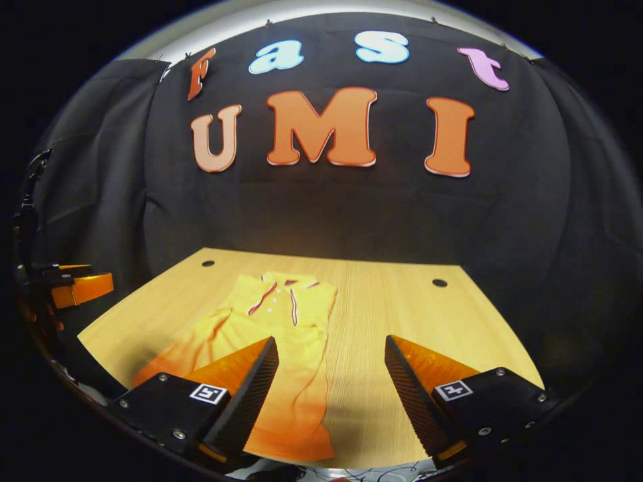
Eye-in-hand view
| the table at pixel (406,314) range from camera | 44cm |
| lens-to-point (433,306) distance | 47cm |
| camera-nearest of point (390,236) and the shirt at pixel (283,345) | the shirt at pixel (283,345) |
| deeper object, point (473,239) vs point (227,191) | point (227,191) |
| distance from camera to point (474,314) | 40cm |
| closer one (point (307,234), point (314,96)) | point (314,96) |
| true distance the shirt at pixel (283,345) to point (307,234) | 51cm |
